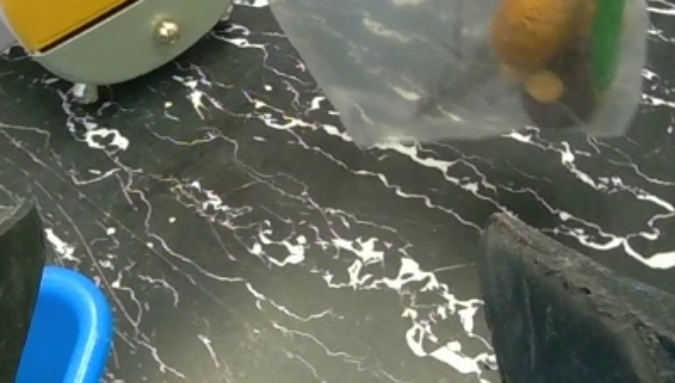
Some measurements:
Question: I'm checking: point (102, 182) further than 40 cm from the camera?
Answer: yes

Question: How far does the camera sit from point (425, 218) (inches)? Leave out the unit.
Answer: 22.0

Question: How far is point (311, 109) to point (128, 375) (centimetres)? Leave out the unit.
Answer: 26.4

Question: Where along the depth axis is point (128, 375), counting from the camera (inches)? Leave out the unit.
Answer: 19.4

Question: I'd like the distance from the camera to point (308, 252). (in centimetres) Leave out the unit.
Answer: 54.4

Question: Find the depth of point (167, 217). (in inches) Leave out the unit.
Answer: 22.4

